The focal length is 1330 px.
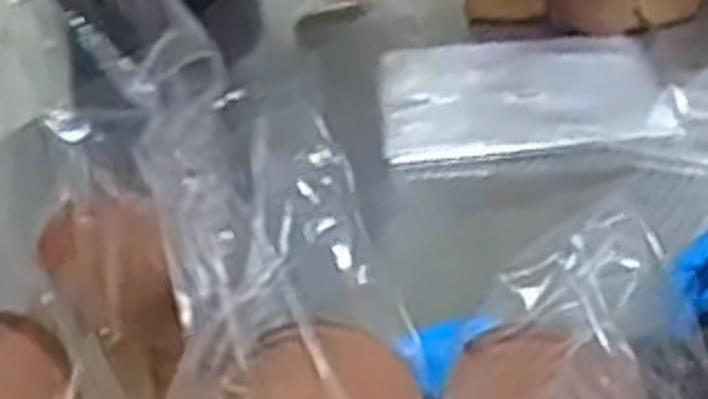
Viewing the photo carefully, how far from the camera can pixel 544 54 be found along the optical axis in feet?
5.42

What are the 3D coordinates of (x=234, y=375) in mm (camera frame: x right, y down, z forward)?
(-63, 92, 700)

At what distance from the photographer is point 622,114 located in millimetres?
1487

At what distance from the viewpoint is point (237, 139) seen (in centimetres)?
85.4

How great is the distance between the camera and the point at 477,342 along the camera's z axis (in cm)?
87.0

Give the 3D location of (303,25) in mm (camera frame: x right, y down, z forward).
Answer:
(-71, -245, 1891)

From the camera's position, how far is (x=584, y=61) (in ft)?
5.37

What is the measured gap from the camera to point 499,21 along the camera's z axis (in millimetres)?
1757

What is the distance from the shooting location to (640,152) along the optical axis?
141.1cm

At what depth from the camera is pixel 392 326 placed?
2.893 feet

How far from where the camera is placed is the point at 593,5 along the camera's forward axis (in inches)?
66.52

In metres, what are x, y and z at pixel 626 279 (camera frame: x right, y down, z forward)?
(0.176, 0.052, 0.858)
